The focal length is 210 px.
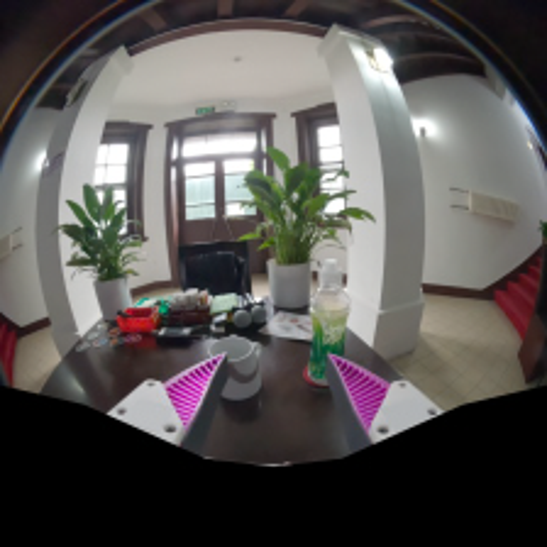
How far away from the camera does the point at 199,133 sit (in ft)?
10.543

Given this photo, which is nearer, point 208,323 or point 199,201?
point 208,323

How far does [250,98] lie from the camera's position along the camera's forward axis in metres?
2.891

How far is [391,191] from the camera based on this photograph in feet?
3.526

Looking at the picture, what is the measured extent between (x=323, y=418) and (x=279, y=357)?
0.202 metres

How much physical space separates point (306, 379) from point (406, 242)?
1178 millimetres

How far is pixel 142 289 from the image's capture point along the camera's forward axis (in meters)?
3.343

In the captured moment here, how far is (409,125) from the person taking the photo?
3.314 ft

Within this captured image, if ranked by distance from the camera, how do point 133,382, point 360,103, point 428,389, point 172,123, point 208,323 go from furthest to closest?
point 172,123
point 360,103
point 428,389
point 208,323
point 133,382

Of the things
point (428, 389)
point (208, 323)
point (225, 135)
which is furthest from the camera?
point (225, 135)

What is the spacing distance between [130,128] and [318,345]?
422.7 centimetres

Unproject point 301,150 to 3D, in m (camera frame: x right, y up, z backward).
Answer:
(0.462, 2.113, -3.243)

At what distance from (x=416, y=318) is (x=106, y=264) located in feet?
5.947

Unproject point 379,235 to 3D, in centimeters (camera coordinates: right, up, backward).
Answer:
(63.7, 22.3, -117.5)

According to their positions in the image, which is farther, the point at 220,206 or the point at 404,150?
the point at 220,206

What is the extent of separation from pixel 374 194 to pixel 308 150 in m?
2.675

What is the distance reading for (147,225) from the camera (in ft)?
10.674

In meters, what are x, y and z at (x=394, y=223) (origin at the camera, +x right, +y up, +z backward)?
(0.722, 0.295, -1.121)

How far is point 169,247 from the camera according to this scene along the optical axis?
11.324ft

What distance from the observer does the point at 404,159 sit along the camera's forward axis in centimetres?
105.0

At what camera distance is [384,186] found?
1.059 metres

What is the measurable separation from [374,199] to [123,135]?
13.674 ft

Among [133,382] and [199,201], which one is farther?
[199,201]
